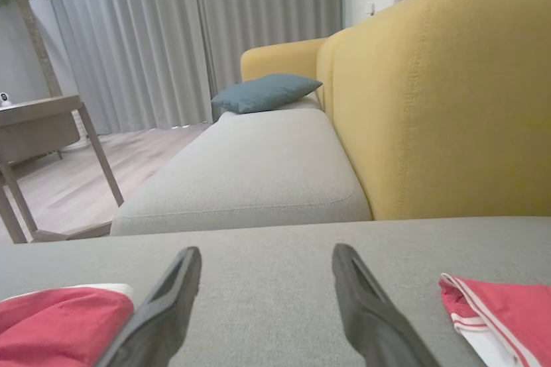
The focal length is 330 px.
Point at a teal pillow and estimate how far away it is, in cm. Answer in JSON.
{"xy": [270, 91], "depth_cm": 166.6}
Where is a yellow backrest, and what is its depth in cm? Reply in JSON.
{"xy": [465, 91], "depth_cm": 45.8}
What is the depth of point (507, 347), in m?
0.212
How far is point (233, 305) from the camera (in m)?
0.313
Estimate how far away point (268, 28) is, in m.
3.337
